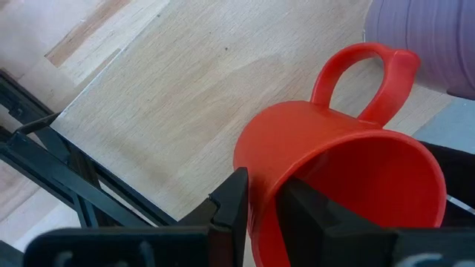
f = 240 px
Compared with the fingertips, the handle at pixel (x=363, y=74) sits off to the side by 8.1 cm to the right.
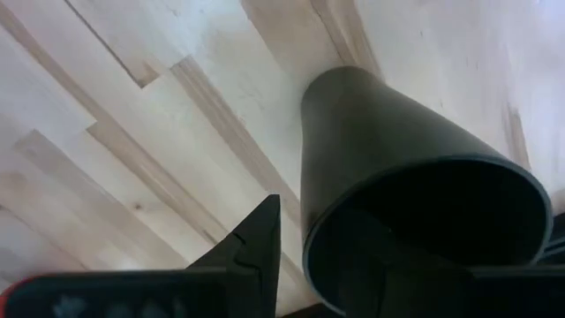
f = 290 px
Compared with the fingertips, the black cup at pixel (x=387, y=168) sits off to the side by 1.9 cm to the right.
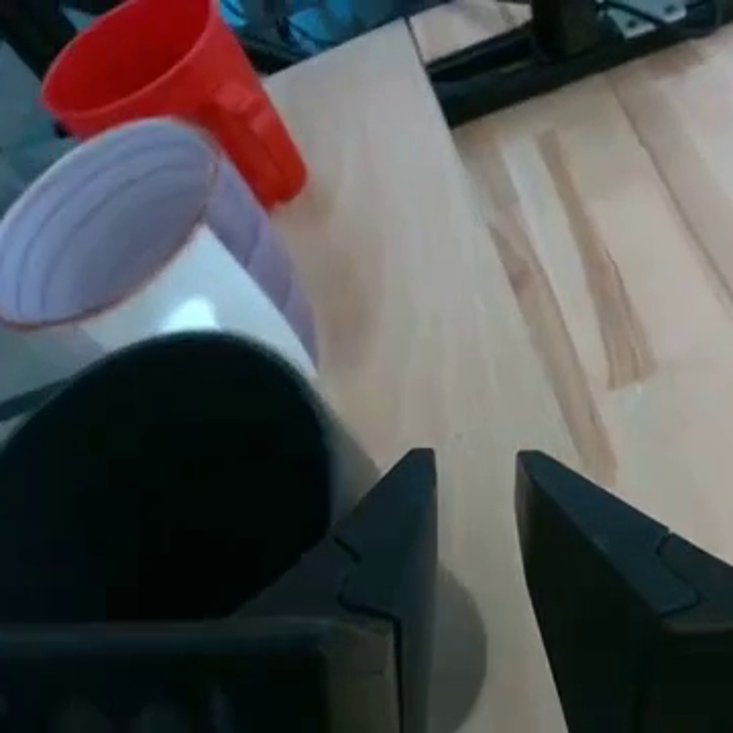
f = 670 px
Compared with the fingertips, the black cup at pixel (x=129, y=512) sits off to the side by 7.5 cm to the left.
